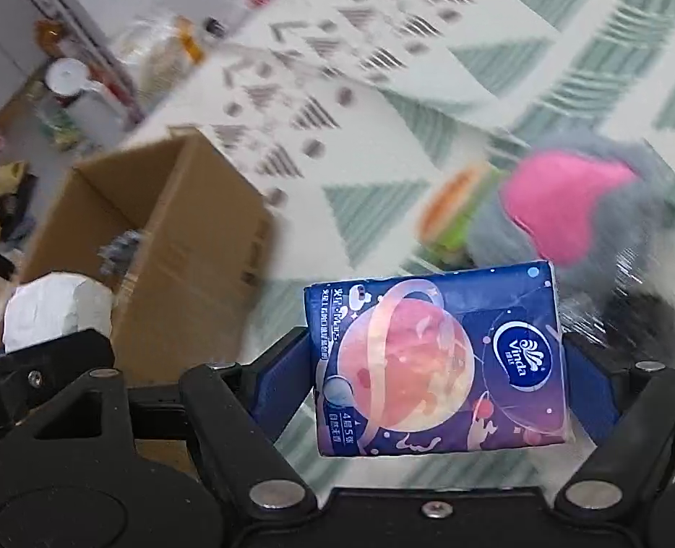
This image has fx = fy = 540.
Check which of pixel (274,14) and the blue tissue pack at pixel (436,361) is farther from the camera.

Pixel (274,14)

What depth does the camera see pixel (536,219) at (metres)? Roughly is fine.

About 0.20 m

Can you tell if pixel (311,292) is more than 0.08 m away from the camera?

Yes

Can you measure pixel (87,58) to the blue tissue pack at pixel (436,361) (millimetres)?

About 1785 mm

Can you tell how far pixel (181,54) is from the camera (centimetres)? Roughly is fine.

About 121 cm

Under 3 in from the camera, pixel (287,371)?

No

